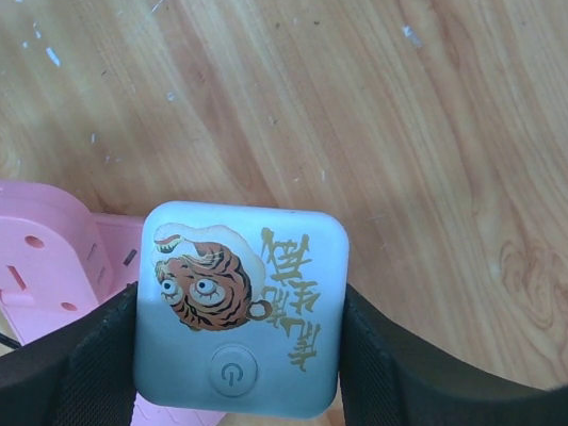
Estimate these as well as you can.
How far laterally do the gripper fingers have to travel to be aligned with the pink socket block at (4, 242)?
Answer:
2.8 in left
